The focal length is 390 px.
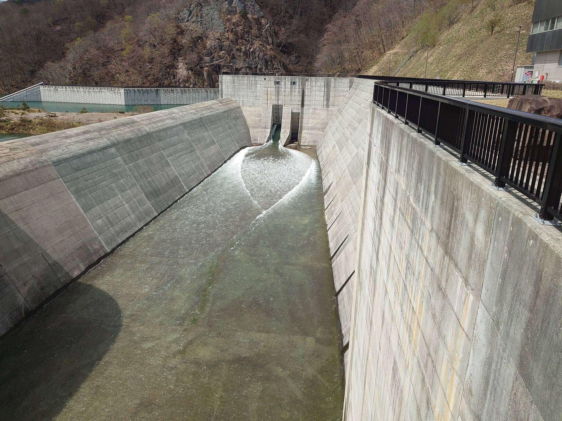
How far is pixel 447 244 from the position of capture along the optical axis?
4.07m

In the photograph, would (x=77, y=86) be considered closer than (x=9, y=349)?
No

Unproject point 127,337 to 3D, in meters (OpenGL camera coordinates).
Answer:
(-4.94, -4.08, -12.61)

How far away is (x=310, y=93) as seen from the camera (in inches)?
1672

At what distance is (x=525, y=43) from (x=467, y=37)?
1038 centimetres

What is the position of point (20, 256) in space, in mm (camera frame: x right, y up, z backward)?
(-9166, -1636, -13805)

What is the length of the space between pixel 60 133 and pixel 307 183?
16.0 metres

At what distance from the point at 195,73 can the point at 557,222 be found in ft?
260

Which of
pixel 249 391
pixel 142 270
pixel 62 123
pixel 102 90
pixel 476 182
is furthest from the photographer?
pixel 102 90

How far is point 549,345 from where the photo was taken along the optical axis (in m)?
2.29

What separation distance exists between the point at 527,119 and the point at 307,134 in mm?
39919

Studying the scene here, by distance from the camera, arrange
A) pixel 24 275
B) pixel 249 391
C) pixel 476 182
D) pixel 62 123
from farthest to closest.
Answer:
1. pixel 62 123
2. pixel 24 275
3. pixel 249 391
4. pixel 476 182

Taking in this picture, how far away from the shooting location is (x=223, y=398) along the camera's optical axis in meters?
10.5

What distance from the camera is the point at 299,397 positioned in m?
10.7

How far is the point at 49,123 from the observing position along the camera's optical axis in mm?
40062

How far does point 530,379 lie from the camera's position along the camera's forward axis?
2455 millimetres

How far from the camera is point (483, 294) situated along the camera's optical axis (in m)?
3.20

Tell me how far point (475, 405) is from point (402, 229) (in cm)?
316

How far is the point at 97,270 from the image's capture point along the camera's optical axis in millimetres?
16344

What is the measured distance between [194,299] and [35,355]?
510 centimetres

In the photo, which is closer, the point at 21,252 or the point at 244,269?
the point at 21,252

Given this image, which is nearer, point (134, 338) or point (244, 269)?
point (134, 338)

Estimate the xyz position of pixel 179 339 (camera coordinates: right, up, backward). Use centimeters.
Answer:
(-325, -414, -1257)
